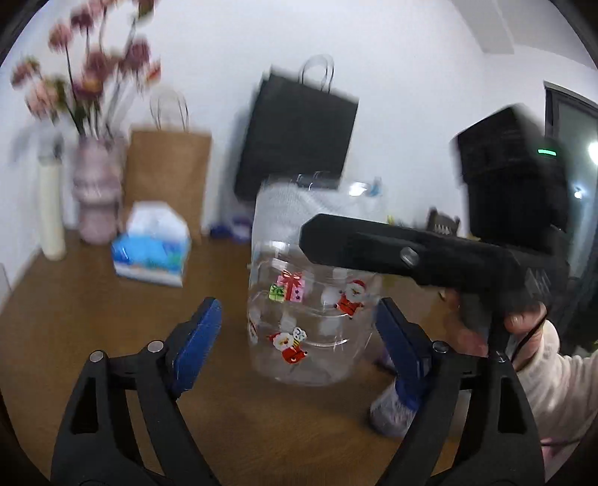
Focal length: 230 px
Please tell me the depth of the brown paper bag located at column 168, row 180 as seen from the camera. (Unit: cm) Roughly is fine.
Approx. 45 centimeters.
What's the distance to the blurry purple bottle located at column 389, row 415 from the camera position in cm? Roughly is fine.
Approx. 18 centimeters.
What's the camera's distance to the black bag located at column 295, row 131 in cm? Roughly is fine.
Approx. 49 centimeters.
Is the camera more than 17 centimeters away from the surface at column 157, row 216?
Yes.
